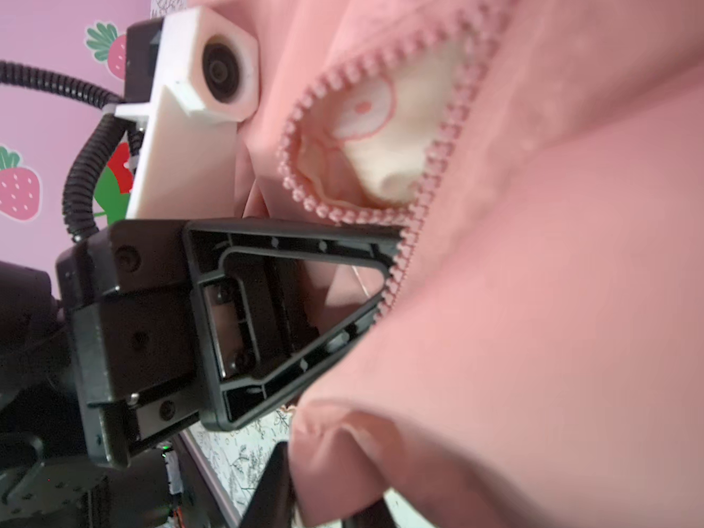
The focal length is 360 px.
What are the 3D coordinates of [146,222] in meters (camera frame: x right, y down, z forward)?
(-0.063, -0.012, 0.104)

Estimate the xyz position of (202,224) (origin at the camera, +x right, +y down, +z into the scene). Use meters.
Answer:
(-0.047, -0.012, 0.109)

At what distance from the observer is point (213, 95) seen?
12.9 centimetres

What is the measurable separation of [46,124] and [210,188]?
1.675ft

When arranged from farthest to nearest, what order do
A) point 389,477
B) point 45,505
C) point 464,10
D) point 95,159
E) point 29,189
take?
1. point 29,189
2. point 45,505
3. point 95,159
4. point 389,477
5. point 464,10

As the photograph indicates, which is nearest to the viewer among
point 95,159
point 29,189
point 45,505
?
point 95,159

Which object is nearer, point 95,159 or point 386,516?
point 386,516

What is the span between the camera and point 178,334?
11.0 cm

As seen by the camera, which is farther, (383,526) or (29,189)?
(29,189)

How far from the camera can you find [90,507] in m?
0.27

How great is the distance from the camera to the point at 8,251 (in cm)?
45.1

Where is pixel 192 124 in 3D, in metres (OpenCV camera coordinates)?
(-0.061, -0.050, 0.131)

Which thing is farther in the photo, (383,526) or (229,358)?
(229,358)

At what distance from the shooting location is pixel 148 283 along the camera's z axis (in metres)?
0.10

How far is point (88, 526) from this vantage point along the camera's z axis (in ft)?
0.87

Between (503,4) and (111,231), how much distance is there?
0.339 ft

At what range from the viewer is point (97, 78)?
0.49m

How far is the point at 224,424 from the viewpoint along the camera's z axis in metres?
0.11

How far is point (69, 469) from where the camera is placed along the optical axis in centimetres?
16.7

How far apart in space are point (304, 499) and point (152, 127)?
122 millimetres

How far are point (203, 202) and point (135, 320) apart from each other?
5.7cm

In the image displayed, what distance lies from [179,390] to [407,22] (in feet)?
0.37

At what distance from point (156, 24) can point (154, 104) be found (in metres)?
0.03
